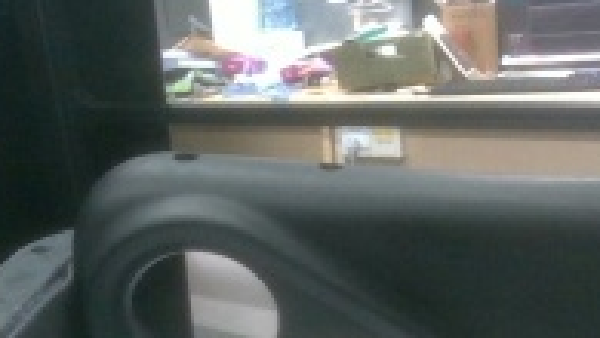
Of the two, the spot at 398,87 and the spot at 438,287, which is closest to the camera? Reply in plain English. Looks like the spot at 438,287.
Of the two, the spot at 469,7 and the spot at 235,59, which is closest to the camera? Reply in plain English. Looks like the spot at 469,7.
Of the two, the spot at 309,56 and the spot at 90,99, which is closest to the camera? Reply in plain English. Looks like the spot at 90,99.
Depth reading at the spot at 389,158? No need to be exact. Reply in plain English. The spot at 389,158 sits about 1.7m away.
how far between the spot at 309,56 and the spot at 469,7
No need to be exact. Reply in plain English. Straight line: 0.5m.
